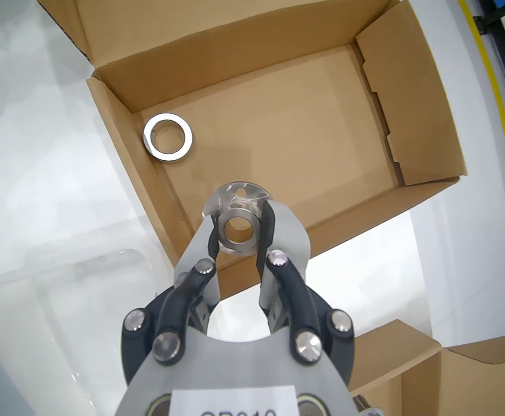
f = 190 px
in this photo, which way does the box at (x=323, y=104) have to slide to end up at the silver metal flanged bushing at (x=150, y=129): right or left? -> Left
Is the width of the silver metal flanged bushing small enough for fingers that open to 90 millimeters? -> Yes
